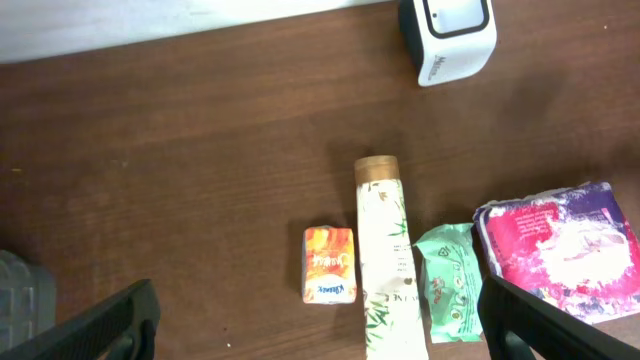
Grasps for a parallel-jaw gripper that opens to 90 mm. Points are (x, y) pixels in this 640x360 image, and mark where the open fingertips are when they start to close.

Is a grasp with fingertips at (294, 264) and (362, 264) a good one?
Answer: Yes

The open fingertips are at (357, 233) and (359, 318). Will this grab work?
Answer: No

